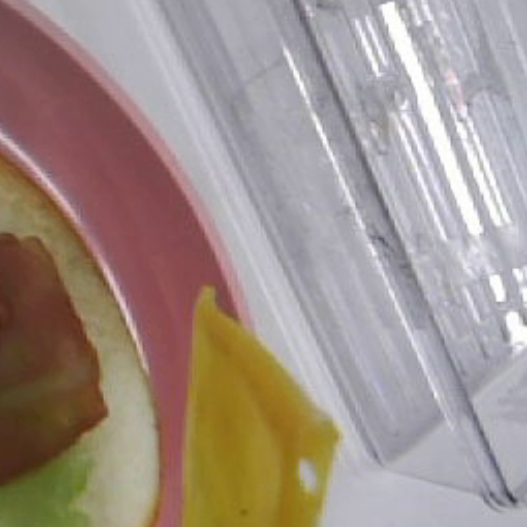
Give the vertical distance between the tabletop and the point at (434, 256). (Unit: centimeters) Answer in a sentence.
Its height is 0.0 cm.
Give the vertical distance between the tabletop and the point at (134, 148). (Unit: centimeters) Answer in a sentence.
It's 3.0 cm up.
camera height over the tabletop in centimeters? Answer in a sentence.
It's 22.3 cm up.
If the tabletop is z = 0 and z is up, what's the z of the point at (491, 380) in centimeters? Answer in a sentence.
It's 0.0 cm up.
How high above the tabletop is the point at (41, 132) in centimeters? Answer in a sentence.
It's 1.8 cm up.
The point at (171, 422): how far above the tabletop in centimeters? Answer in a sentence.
Its height is 2.1 cm.
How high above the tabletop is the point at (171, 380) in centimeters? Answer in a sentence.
Its height is 1.9 cm.
